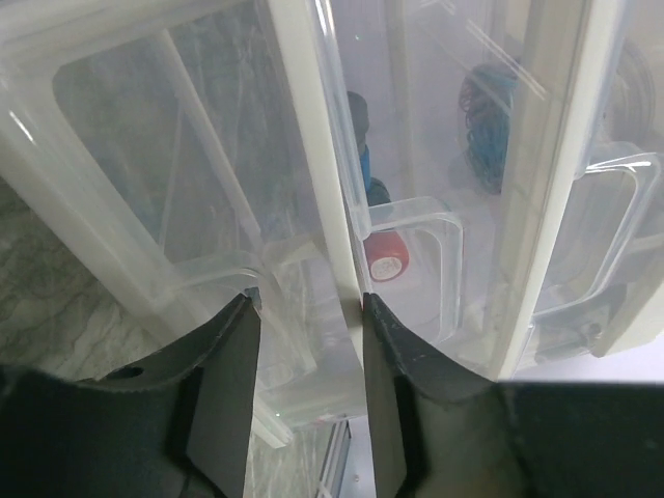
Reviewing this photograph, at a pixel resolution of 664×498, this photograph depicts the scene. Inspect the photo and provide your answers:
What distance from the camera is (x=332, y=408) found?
21.2cm

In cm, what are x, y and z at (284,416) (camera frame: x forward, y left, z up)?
(21.6, 2.4, -8.8)

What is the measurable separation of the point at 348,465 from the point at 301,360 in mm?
495

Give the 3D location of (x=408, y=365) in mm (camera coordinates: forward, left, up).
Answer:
(81, -15, -23)

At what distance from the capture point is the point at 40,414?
0.122 feet

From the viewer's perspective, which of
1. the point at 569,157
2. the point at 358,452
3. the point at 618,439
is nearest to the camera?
the point at 618,439

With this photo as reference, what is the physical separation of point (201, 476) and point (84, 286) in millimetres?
133

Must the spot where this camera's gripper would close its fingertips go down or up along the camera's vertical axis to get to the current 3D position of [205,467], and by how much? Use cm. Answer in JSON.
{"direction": "down", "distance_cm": 2.2}

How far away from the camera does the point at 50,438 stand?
3.9 cm

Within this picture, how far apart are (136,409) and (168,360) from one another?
1.41 inches

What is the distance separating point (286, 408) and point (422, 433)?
0.175m

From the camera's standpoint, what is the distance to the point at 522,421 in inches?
1.23

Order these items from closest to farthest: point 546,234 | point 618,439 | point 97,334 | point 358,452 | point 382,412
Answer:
1. point 618,439
2. point 382,412
3. point 546,234
4. point 97,334
5. point 358,452

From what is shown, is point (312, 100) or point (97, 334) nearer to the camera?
point (312, 100)

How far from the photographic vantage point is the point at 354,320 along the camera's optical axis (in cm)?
14.3

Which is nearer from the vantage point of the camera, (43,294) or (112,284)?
(112,284)

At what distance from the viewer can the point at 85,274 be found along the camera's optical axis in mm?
176

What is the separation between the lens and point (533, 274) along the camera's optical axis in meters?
0.152

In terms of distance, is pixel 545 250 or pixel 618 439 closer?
pixel 618 439

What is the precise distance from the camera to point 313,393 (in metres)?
0.205

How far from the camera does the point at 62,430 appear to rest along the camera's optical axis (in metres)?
0.040

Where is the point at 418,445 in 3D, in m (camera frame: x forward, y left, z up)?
(0.056, -0.012, -0.027)

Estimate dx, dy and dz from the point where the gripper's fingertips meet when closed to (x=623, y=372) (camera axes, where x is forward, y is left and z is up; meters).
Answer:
(0.346, -0.366, -0.132)

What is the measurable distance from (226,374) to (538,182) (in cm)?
11.0

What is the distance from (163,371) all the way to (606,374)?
58.0 centimetres

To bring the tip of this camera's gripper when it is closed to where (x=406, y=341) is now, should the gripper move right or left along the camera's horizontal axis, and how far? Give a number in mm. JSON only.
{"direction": "right", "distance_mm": 24}

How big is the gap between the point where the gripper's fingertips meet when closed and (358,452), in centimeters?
58.9
